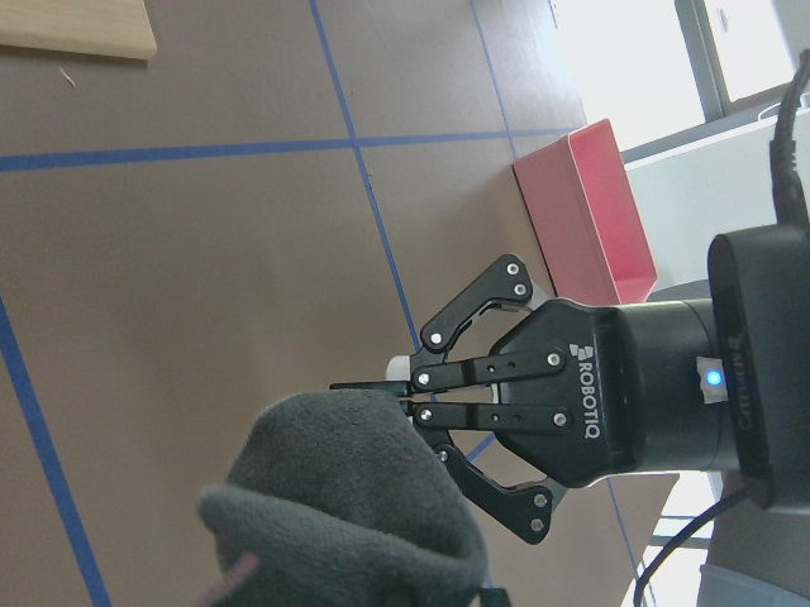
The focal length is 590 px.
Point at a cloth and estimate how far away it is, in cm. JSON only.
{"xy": [349, 512], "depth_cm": 18.1}
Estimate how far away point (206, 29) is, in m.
0.527
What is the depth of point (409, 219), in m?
0.716
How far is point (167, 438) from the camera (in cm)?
43.5
